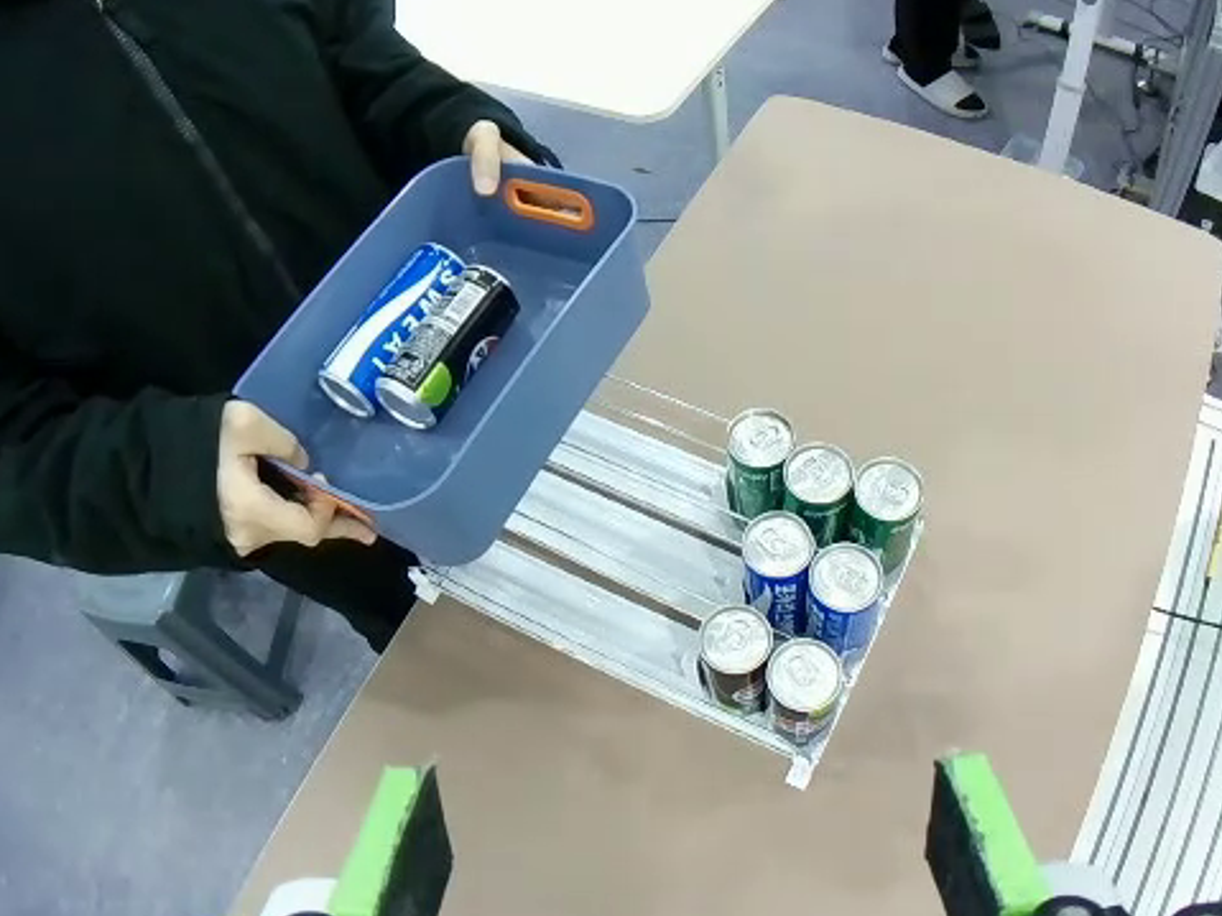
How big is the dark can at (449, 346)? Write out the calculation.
Actual size ≈ 12.2 cm
Edges: (395, 417), (502, 278)
Size in the image = sqrt((502 - 395)^2 + (417 - 278)^2) = 175 px
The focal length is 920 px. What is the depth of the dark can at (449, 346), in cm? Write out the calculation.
Distance = focal length * actual size / size in the image = 920 * 12.2 / 175 = 64.1 cm
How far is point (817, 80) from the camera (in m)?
2.48
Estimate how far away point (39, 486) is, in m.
0.50
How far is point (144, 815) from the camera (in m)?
1.57
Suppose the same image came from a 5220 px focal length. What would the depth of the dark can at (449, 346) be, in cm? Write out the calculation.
Distance = focal length * actual size / size in the image = 5220 * 12.2 / 175 = 363.9 cm
